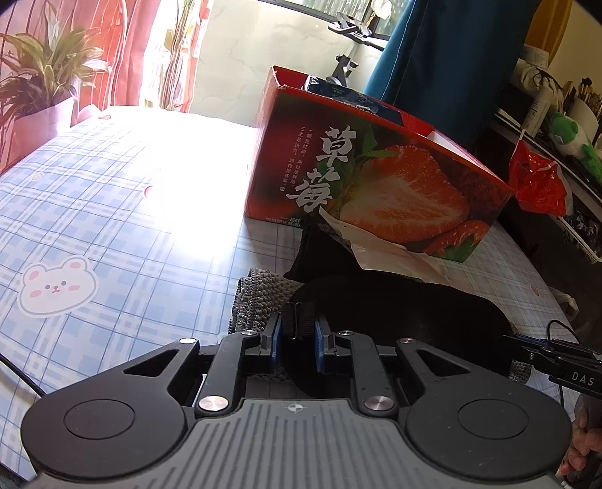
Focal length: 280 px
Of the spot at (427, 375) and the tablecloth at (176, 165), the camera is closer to the spot at (427, 375).
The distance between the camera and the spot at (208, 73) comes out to 157.4 cm.
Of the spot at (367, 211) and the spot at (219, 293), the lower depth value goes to the spot at (219, 293).
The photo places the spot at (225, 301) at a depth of 19.1 cm.
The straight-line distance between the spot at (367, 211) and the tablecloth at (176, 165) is 22.6 cm.
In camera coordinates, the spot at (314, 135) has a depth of 21.7 cm.
